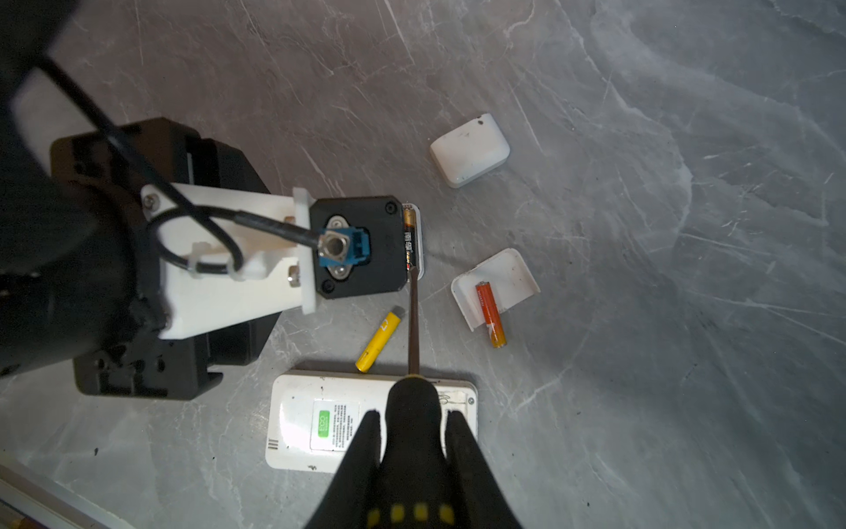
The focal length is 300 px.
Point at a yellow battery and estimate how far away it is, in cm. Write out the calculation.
Pixel: (379, 336)
Edge pixels: (359, 370), (396, 315)
Apparent size = sqrt((396 - 359)**2 + (370 - 315)**2) = 66 px
Actual size ~ 4.4 cm
Distance = focal length * actual size / apparent size = 300 * 4.4 / 66 = 20.0 cm
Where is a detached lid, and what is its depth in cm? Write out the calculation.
Pixel: (508, 274)
Edge pixels: (479, 264), (506, 310)
Apparent size = sqrt((506 - 479)**2 + (310 - 264)**2) = 53 px
Actual size ~ 3.7 cm
Distance = focal length * actual size / apparent size = 300 * 3.7 / 53 = 20.9 cm
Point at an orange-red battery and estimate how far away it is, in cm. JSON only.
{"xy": [490, 313], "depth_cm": 20.8}
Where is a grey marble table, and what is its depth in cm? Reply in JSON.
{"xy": [641, 229], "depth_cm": 22.3}
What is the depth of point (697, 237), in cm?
22.0
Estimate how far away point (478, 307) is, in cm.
21.6
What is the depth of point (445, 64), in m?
0.25
